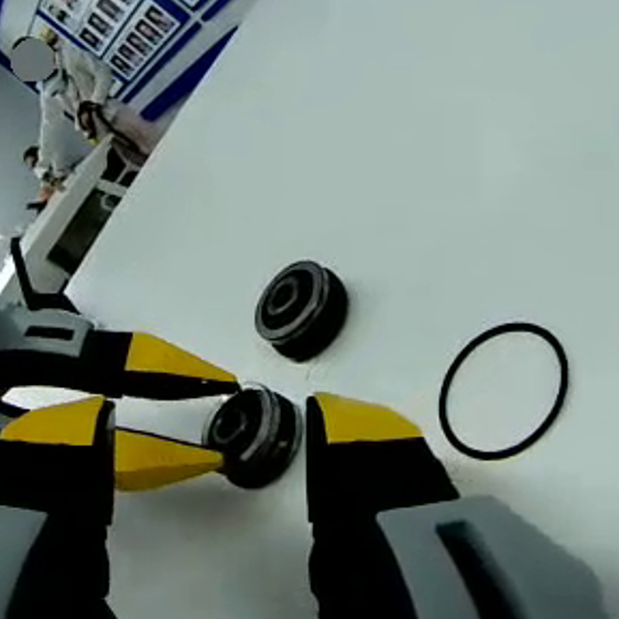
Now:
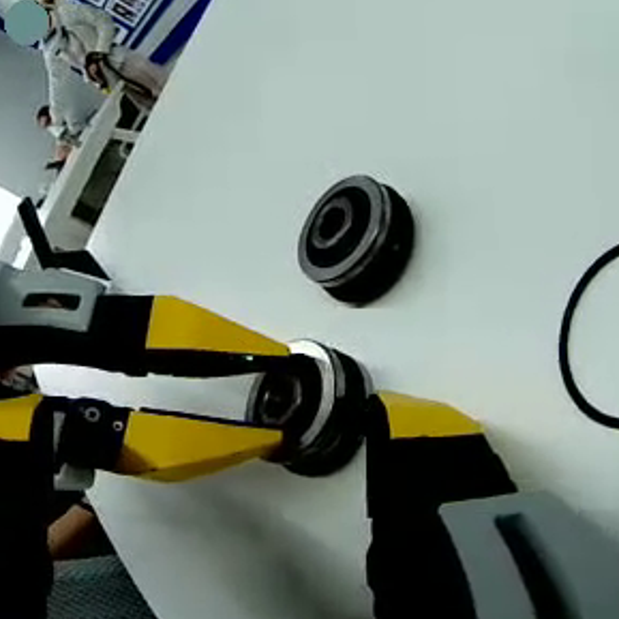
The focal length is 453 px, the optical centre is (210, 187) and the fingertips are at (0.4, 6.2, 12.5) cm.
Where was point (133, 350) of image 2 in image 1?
[115, 372]
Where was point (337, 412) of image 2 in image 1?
[271, 436]
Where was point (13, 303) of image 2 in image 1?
[17, 332]
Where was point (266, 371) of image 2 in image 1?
[220, 405]
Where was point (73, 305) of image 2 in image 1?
[68, 336]
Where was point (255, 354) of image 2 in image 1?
[210, 379]
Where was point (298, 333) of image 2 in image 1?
[248, 377]
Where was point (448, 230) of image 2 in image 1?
[373, 306]
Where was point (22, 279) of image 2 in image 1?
[24, 314]
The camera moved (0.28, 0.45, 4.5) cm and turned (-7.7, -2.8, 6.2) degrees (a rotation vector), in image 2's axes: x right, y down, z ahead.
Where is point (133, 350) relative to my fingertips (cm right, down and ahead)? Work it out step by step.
Match in image 1: (115, 372)
Lens distortion: too large to triangulate
Depth by eye ≈ 14.2 cm
Right of the camera ≈ -2.5 cm
Down from the camera ≈ 5.4 cm
Offset = (right, down, depth) − fingertips = (-2.5, 5.4, 14.2) − (0.4, 6.2, 12.5) = (-2.9, -0.8, 1.7) cm
Between the fingers? no
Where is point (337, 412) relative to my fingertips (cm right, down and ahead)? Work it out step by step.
Match in image 1: (271, 436)
Lens distortion: too large to triangulate
Depth by eye ≈ 11.4 cm
Right of the camera ≈ 3.6 cm
Down from the camera ≈ 6.4 cm
Offset = (right, down, depth) − fingertips = (3.6, 6.4, 11.4) − (0.4, 6.2, 12.5) = (3.2, 0.2, -1.1) cm
Between the fingers? maybe
